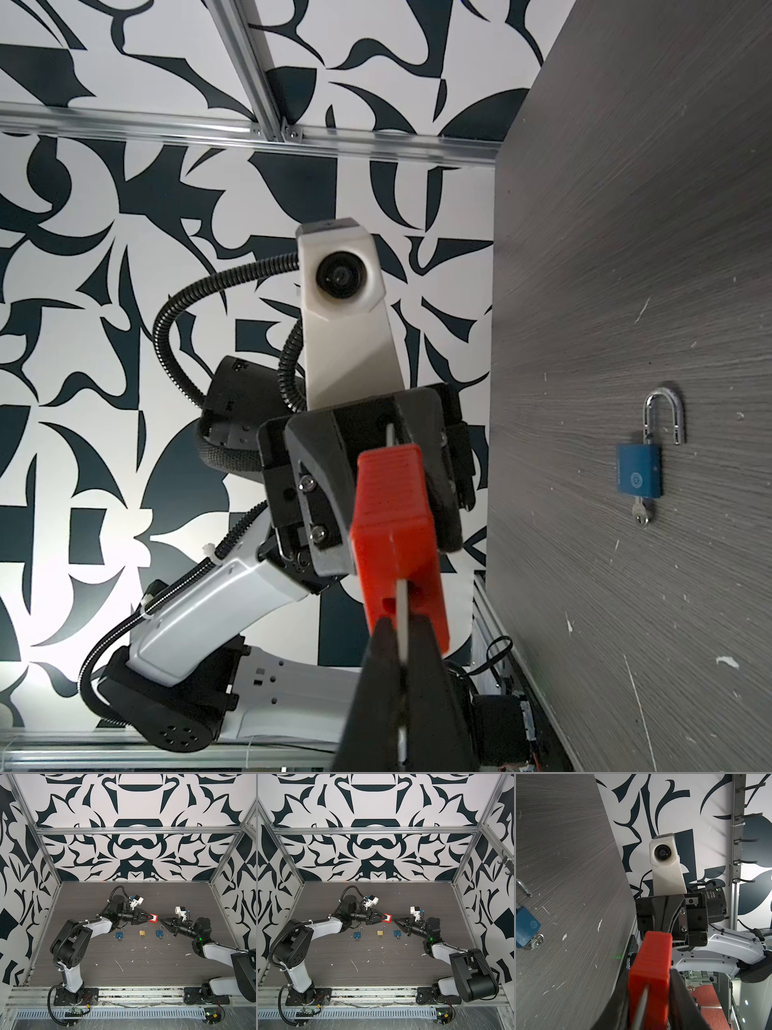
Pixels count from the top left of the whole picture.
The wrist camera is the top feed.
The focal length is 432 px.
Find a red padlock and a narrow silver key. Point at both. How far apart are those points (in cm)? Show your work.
Red padlock: pixel (390, 508), depth: about 10.5 cm
Narrow silver key: pixel (401, 602), depth: about 9.4 cm
Difference across the image: about 1.6 cm
Depth difference = 10.5 - 9.4 = 1.1 cm
Distance = sqrt(difference across the image^2 + depth difference^2) = sqrt(1.6^2 + 1.1^2) = 1.9 cm
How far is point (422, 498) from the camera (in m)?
0.107
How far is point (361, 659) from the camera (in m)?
0.807
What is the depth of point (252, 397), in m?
0.268
